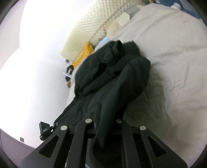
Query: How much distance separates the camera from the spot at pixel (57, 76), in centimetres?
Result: 169.2 cm
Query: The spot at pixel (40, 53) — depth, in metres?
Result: 1.407 m
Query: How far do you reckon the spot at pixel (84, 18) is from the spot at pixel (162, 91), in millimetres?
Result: 1258 mm
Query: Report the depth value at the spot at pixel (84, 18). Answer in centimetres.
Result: 83.1 cm
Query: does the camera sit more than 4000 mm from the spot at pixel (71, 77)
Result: no
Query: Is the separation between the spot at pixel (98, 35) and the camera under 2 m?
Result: yes
